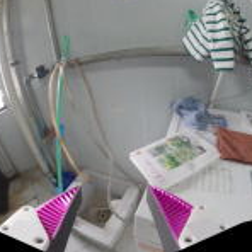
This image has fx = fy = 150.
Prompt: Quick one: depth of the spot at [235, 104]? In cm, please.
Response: Roughly 59.5 centimetres.

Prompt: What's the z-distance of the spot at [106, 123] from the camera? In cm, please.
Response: Roughly 102.4 centimetres.

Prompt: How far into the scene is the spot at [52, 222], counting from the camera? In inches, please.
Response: Roughly 3.0 inches.

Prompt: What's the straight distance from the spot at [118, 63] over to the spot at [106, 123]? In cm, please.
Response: Roughly 42.2 centimetres.

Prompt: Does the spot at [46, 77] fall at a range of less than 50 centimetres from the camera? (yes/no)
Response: No.

